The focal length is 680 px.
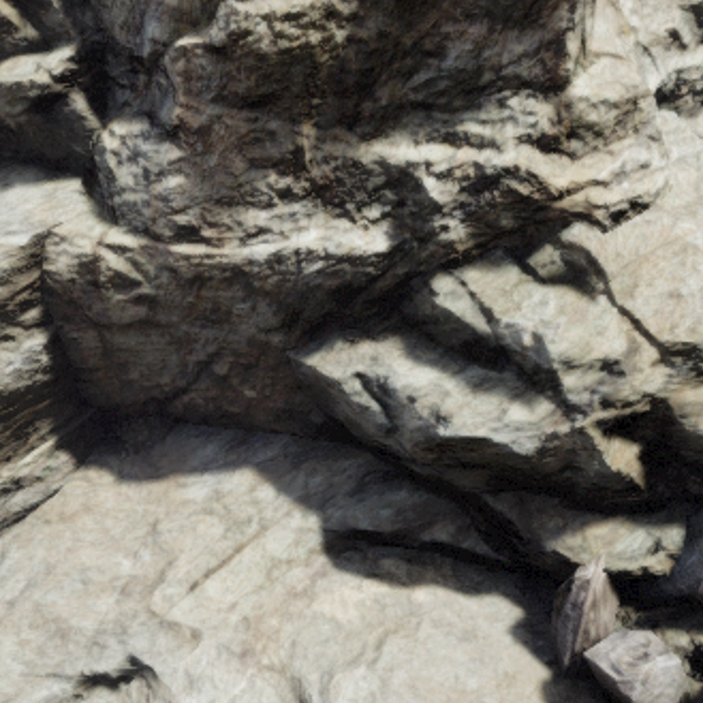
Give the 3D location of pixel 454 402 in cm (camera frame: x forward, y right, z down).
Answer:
(479, 74, 38)

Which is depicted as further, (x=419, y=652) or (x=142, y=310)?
(x=142, y=310)

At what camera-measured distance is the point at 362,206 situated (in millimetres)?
4853

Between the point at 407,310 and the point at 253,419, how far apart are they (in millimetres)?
1991

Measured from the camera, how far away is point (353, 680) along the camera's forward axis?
16.1ft

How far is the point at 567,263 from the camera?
4.53 meters

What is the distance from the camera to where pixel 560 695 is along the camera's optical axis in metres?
4.65

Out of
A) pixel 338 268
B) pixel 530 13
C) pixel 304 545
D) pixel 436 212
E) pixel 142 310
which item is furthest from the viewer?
pixel 304 545

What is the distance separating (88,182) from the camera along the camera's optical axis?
18.2ft

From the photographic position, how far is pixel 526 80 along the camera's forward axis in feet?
14.3

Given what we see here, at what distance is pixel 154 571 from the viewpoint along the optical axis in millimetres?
6045

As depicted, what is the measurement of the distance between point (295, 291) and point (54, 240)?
1851 mm

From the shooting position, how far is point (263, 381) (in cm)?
593

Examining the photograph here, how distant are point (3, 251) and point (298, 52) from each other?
2683 mm

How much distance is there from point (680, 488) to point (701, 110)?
9.42 ft

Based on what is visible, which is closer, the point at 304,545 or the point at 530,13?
the point at 530,13

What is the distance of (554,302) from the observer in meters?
4.51

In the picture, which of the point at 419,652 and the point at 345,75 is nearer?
the point at 345,75

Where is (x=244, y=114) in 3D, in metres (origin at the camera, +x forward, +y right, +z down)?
(4.70, -0.66, -1.48)

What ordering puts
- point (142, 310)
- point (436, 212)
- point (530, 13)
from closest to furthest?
point (530, 13)
point (436, 212)
point (142, 310)

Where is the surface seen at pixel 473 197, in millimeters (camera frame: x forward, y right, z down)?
(4615, 816, -978)

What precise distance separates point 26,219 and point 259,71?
7.31 feet

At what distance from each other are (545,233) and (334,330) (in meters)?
1.75
